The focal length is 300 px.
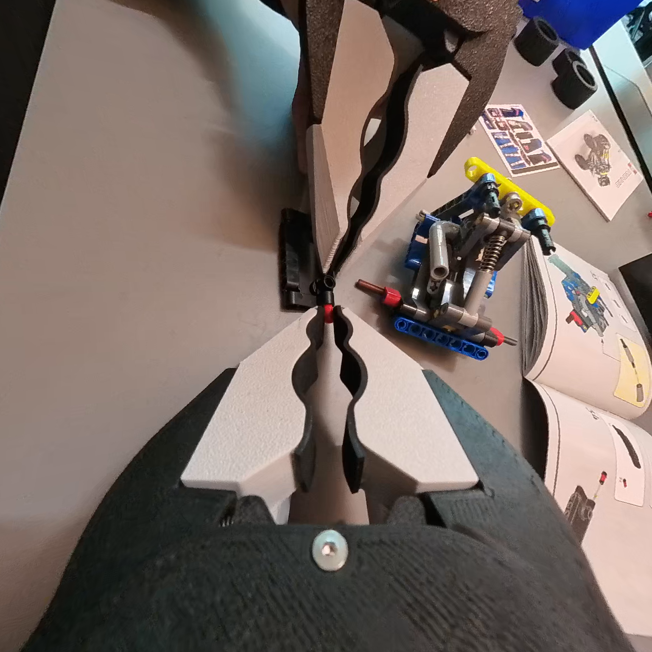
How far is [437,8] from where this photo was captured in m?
0.122

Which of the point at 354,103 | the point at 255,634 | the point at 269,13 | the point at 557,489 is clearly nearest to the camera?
the point at 255,634

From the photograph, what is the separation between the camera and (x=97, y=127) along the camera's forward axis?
0.499 ft

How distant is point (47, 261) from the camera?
125mm

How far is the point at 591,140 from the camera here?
351mm

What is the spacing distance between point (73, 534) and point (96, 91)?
0.647ft

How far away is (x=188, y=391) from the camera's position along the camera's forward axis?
0.420 feet

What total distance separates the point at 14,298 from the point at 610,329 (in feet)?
1.129

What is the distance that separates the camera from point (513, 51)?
35.9 centimetres

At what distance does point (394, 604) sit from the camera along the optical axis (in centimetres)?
4.2

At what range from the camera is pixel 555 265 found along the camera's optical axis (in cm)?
23.8

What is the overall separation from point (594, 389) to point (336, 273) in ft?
0.646

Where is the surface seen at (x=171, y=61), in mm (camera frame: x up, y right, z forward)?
(149, -87, 181)

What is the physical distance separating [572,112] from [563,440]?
400 mm

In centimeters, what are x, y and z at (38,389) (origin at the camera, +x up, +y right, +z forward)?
(-2.4, -10.4, 11.1)

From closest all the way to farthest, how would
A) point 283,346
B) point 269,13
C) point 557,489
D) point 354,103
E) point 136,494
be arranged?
point 136,494 → point 283,346 → point 354,103 → point 557,489 → point 269,13

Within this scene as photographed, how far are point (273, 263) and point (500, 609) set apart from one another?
0.493 ft

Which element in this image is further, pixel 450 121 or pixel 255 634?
pixel 450 121

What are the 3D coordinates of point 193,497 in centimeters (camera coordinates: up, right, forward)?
(-3.5, -2.7, 6.0)

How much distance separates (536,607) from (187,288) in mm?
149

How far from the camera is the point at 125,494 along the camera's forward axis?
0.060 metres

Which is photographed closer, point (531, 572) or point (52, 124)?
point (531, 572)

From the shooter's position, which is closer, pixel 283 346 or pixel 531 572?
pixel 531 572
